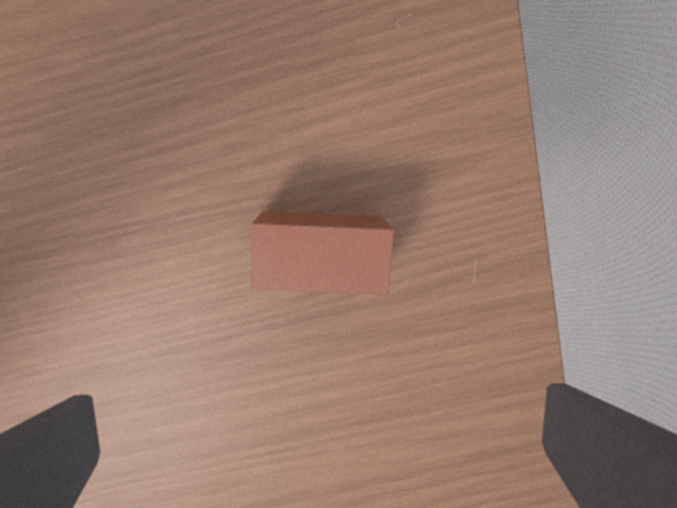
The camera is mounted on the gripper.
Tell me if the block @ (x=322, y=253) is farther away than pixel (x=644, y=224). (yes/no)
No.
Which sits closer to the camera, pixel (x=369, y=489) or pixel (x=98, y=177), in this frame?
Pixel (x=98, y=177).
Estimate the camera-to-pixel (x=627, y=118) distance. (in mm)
1128 mm.
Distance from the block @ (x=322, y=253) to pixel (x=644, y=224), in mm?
1217 mm.
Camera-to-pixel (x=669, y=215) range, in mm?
1188 mm.
